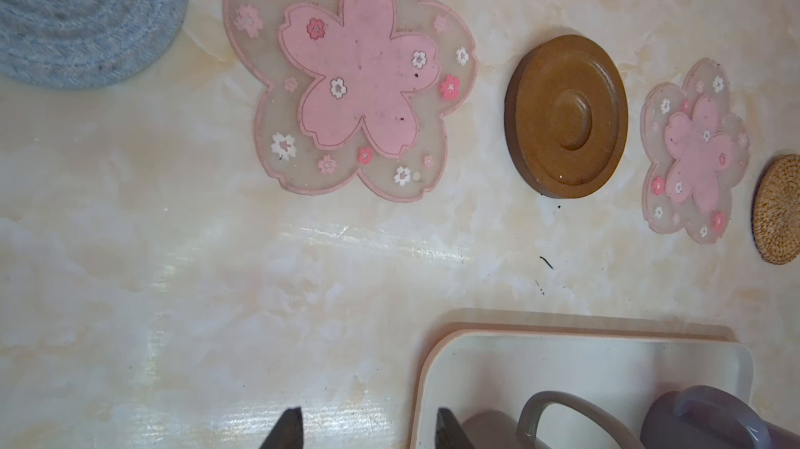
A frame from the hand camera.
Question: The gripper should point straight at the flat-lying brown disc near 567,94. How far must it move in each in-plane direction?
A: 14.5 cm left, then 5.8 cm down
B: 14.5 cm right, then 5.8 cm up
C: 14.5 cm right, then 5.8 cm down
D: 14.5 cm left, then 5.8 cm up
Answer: B

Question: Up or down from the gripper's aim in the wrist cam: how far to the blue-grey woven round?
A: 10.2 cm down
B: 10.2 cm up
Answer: B

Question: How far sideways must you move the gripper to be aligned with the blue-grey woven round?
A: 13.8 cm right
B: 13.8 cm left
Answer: B

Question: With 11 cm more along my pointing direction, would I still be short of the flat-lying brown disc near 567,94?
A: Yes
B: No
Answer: A

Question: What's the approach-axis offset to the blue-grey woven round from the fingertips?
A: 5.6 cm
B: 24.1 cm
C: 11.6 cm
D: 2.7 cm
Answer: C

